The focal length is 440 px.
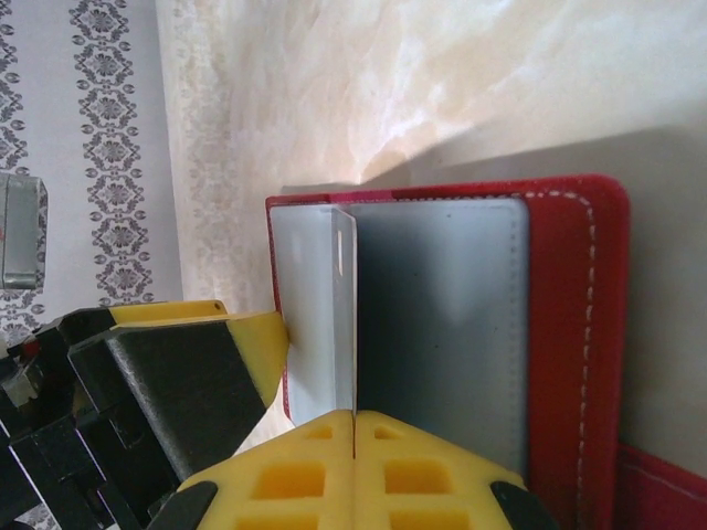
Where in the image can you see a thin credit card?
(345,309)

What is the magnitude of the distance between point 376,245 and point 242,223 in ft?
0.571

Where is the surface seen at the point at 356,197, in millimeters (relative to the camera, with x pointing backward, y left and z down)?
(-131, -1, -22)

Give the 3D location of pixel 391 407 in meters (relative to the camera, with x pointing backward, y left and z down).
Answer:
(-0.114, -0.010, 0.036)

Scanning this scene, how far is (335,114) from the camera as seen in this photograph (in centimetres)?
14.5

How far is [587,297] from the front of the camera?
0.066m

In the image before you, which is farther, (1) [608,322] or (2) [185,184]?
(2) [185,184]

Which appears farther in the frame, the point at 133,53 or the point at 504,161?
the point at 133,53

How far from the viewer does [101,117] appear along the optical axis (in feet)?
1.948

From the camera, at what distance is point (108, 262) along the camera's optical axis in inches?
23.52

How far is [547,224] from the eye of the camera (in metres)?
0.068

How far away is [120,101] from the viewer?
60.5 cm

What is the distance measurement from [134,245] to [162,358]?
0.544m

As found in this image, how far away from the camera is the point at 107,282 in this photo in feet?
1.957

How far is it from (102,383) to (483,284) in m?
0.115

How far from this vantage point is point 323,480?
0.228 feet

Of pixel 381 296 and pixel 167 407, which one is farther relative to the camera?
pixel 167 407

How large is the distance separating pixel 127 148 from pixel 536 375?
66.7 cm
